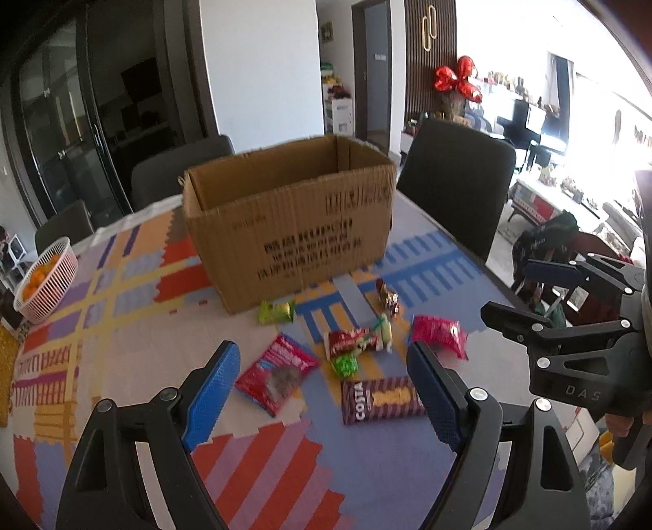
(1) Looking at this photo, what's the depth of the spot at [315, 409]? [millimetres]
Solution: The spot at [315, 409] sits about 222 mm away.
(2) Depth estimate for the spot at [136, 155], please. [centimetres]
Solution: Estimated at 231.0 cm.
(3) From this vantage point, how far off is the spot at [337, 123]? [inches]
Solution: I'd say 121.9 in.
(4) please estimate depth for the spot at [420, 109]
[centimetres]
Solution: 201.1 cm from the camera.
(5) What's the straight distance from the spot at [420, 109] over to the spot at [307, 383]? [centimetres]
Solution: Around 274.2 cm.
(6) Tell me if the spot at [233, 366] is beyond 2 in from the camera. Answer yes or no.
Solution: Yes.
